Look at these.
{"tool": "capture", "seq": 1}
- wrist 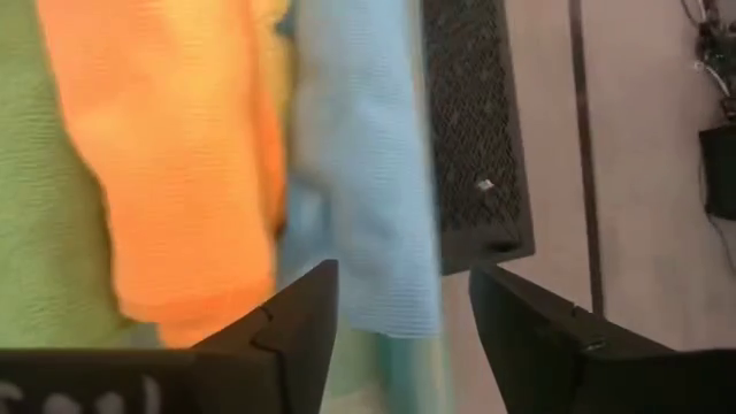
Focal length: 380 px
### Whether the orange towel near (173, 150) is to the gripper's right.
no

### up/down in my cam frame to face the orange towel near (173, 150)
up

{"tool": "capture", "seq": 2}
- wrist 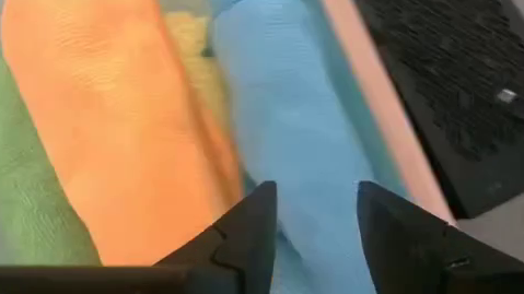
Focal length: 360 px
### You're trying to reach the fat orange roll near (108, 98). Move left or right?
left

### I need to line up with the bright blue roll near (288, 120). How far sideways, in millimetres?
8 millimeters to the left

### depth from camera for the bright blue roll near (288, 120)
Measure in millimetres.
153 millimeters

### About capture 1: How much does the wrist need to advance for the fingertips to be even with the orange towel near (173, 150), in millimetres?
31 millimeters

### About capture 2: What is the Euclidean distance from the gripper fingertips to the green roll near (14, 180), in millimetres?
139 millimeters

